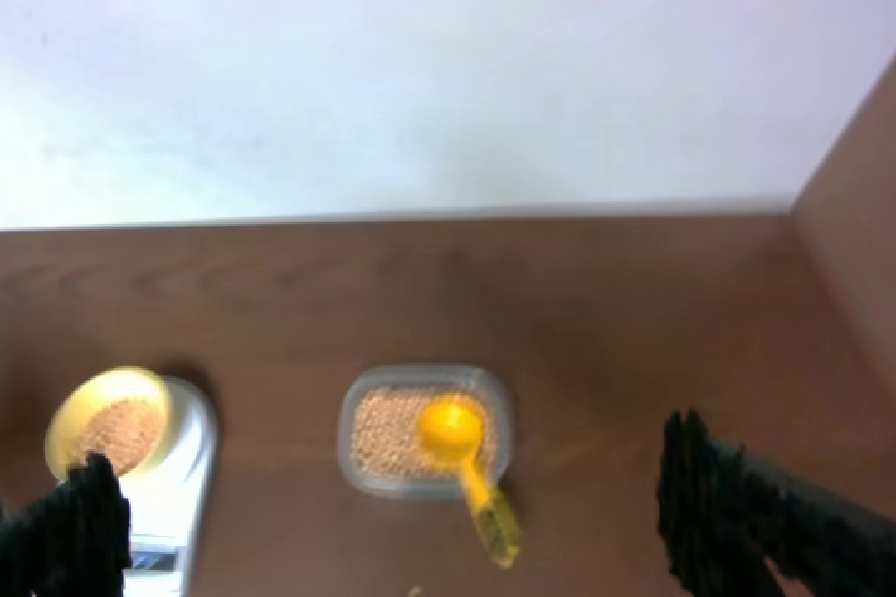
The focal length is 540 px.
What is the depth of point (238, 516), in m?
0.553
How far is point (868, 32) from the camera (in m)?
0.543
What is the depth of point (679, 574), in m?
0.081
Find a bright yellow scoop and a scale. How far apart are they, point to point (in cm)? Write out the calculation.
Bright yellow scoop: pixel (452, 423), depth ≈ 52.6 cm
Scale: pixel (165, 495), depth ≈ 54.5 cm
Difference across the image ≈ 29.9 cm
Depth difference = 54.5 - 52.6 = 1.9 cm
Straight-line distance = √(difference across the image² + depth difference²) = √(29.9² + 1.9²) = 30.0 cm
